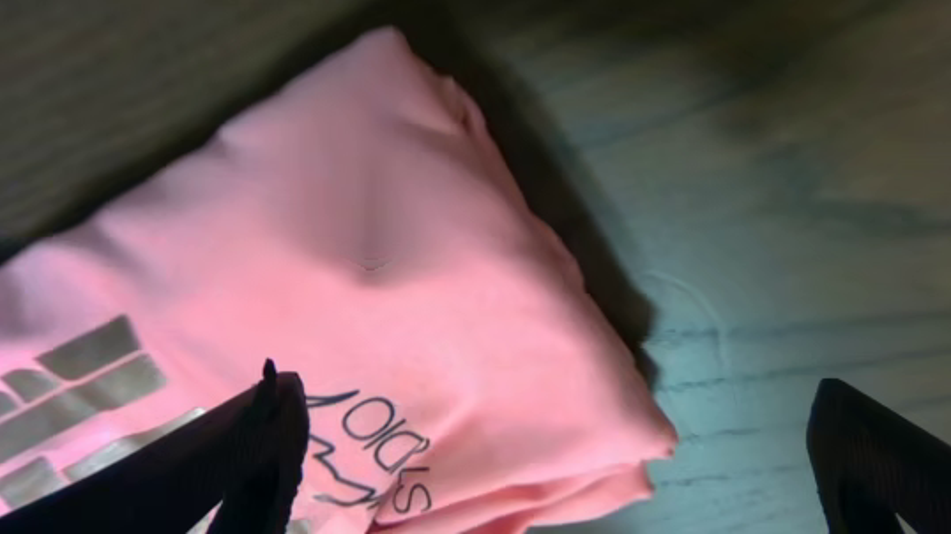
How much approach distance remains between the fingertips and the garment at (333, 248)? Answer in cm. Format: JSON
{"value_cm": 2.1}
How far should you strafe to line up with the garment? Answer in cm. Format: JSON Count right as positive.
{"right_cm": -4.1}
